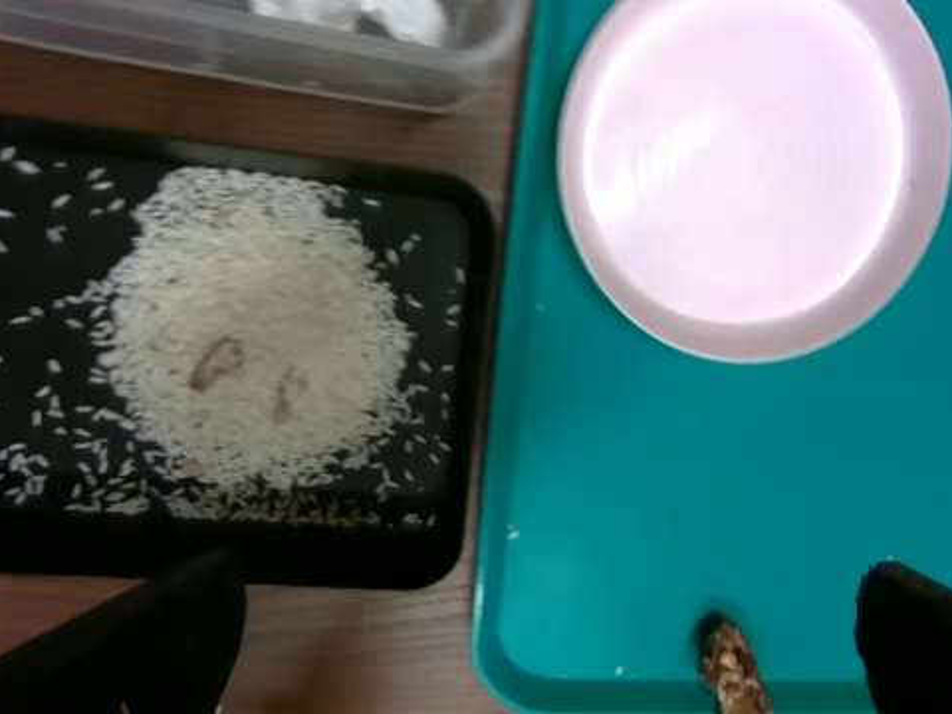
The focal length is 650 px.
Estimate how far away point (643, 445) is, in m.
0.334
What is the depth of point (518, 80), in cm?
29.1
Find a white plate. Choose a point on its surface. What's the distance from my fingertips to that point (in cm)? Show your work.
Where the fingertips would meet: pixel (547, 587), depth ≈ 9.5 cm
White plate: pixel (756, 119), depth ≈ 30.3 cm
Ahead = object depth − fingertip depth = 30.3 − 9.5 = 20.8 cm
Right of the fingertips ≈ 9.7 cm
Down from the fingertips ≈ -14.7 cm
Straight-line distance = √(ahead² + right² + down²) = √(20.8² + 9.7² + (-14.7)²) = 27.3 cm
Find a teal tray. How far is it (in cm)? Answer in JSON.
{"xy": [703, 484], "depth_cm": 34.3}
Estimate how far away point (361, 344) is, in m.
0.303
